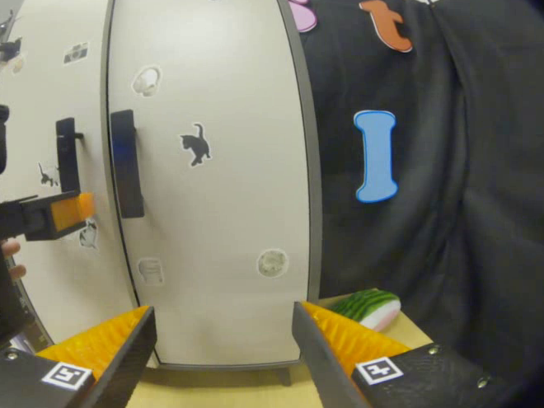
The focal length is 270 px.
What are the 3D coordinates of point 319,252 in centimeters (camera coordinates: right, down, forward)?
(6.5, 7.3, 34.4)

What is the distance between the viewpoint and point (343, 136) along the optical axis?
70.5 centimetres

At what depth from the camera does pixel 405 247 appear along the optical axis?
81.0 centimetres

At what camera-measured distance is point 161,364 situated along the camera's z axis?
0.38m

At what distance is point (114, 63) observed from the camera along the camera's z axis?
265 mm

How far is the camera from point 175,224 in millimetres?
319

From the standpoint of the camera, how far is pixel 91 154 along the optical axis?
27.5cm

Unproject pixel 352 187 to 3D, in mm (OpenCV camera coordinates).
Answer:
(236, -52, 741)

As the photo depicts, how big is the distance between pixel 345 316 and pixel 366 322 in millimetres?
56

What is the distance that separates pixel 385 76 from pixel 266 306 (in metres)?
0.78

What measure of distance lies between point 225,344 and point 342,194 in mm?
544

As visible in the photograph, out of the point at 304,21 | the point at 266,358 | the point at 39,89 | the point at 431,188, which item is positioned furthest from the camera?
the point at 431,188

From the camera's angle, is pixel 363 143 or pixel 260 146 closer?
pixel 260 146

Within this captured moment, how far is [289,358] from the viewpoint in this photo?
402mm

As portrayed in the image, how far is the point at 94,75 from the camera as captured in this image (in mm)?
253

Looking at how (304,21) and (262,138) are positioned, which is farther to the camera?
(304,21)

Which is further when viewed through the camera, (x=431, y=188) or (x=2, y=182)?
(x=431, y=188)

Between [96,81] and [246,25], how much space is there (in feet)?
0.73

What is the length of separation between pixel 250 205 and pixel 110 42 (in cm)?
33.7

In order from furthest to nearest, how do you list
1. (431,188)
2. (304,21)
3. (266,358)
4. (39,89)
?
(431,188)
(304,21)
(266,358)
(39,89)

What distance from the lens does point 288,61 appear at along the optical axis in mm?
294

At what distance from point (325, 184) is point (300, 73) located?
464mm

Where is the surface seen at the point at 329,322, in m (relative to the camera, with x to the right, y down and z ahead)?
(0.033, 0.071, 0.126)
